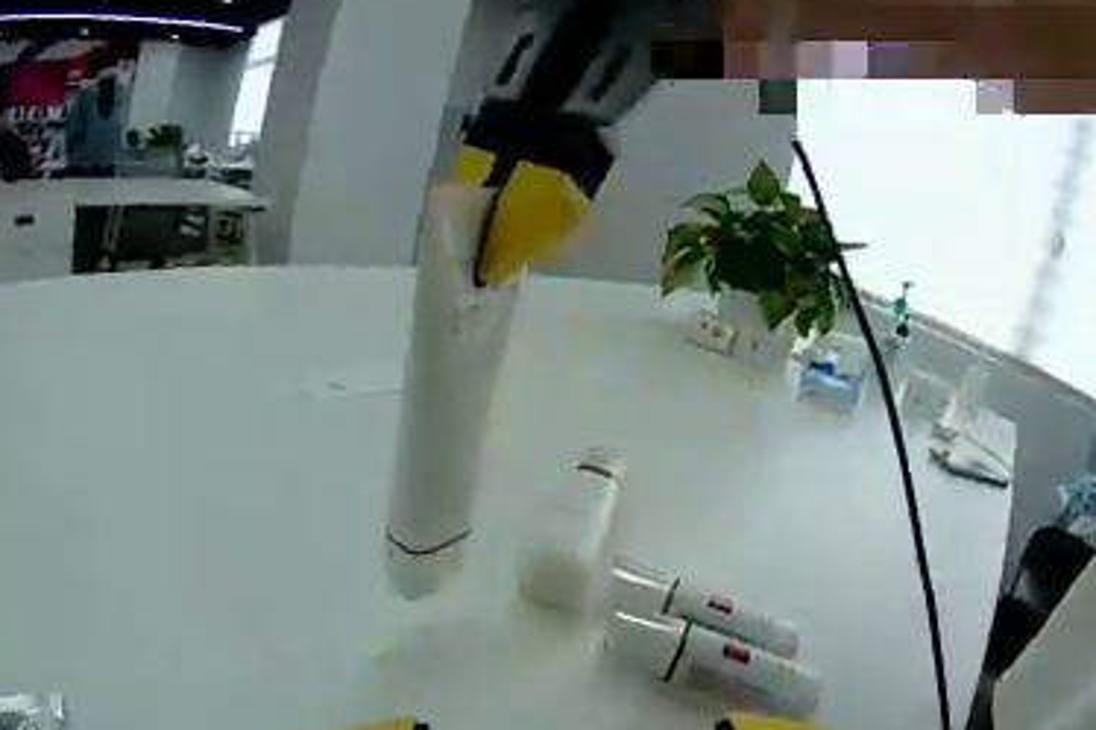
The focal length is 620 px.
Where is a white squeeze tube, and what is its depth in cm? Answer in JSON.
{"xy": [458, 326], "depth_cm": 21.9}
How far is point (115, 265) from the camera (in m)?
2.582
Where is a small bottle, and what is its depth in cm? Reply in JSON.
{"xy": [681, 652], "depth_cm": 31.0}
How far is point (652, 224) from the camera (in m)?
2.806
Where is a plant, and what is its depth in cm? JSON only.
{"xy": [757, 241], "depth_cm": 104.5}
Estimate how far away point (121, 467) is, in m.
0.354
